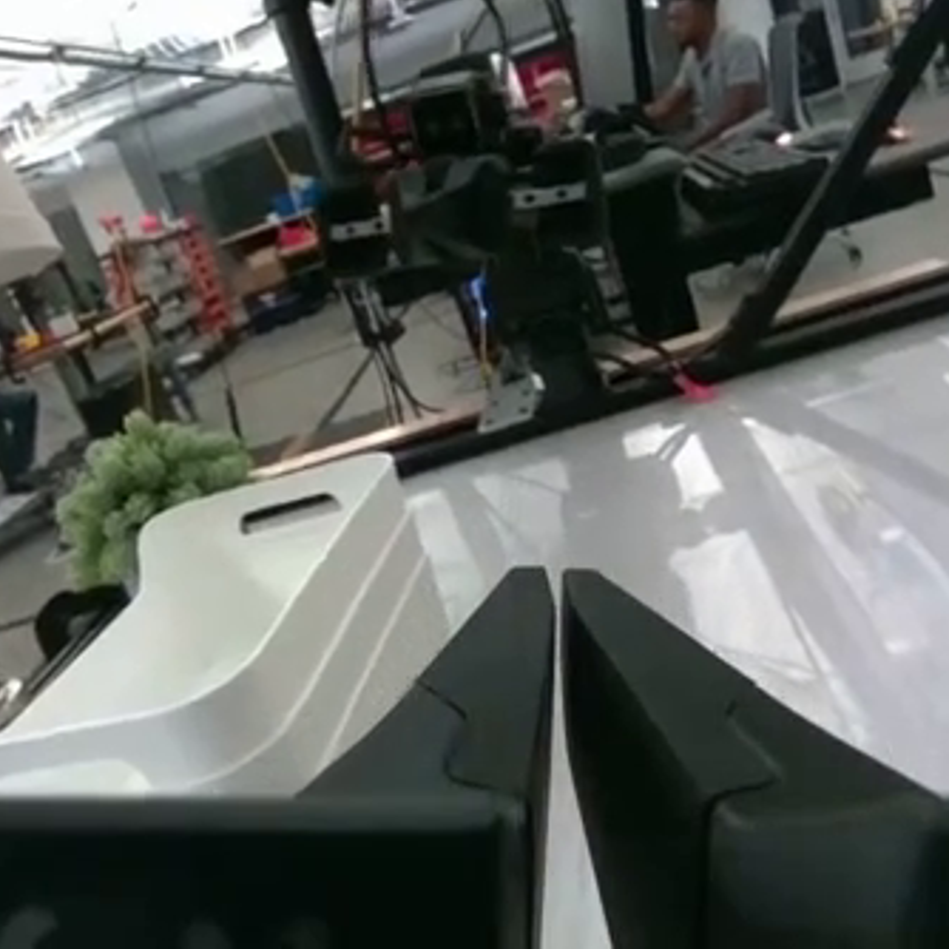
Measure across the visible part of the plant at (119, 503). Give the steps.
Real span ≈ 11.6 cm
Edges: (70, 544), (206, 432)
Span in the image = sqrt((206 - 70)^2 + (544 - 432)^2) = 176 px
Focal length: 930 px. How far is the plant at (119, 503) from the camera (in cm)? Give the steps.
Depth = focal length * real span / span in the image = 930 * 11.6 / 176 = 61.3 cm
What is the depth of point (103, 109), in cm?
429.1
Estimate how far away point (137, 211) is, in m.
4.404
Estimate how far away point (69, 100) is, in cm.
425.7
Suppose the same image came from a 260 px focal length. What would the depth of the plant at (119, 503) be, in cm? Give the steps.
Depth = focal length * real span / span in the image = 260 * 11.6 / 176 = 17.1 cm
